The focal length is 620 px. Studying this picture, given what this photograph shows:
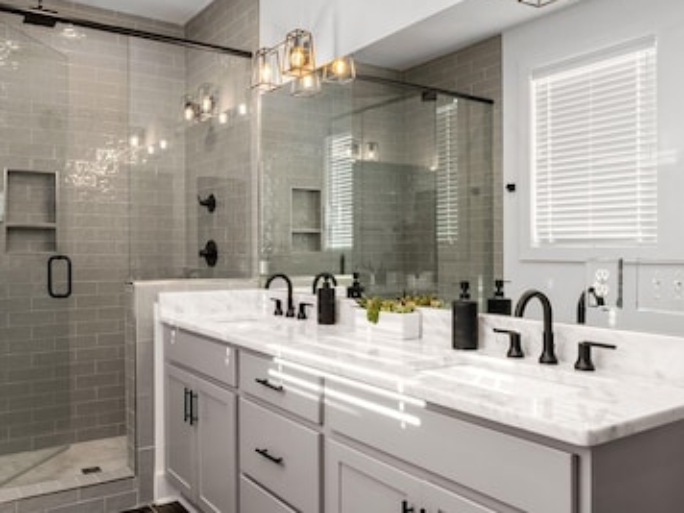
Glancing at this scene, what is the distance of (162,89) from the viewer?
141 inches

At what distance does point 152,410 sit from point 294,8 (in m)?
2.14

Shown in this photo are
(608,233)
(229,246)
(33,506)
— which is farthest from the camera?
(229,246)

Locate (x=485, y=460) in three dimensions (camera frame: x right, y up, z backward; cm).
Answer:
(31, -45, -142)

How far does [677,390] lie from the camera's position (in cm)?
160

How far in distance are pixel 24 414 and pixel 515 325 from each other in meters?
2.35

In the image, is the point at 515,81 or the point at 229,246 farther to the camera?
the point at 229,246

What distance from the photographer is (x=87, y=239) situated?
318 centimetres

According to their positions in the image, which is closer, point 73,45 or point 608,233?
point 608,233

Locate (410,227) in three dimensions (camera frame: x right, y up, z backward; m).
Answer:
(0.26, 0.12, -2.54)

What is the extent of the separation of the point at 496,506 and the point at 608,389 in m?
0.43

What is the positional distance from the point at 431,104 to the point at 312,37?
921 mm

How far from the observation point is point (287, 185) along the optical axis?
10.4 ft

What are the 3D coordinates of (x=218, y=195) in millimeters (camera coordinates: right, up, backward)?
(-731, 359, -3539)

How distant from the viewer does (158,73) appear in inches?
141

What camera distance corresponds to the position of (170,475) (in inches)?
116

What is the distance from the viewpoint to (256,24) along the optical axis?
342cm

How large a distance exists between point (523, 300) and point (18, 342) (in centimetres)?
234

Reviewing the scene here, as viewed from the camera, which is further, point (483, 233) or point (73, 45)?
point (73, 45)

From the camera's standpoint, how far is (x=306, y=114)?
3092 millimetres

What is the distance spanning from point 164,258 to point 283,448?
1.83 m

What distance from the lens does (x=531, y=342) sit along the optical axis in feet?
6.71

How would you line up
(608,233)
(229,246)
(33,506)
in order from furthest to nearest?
(229,246) → (33,506) → (608,233)
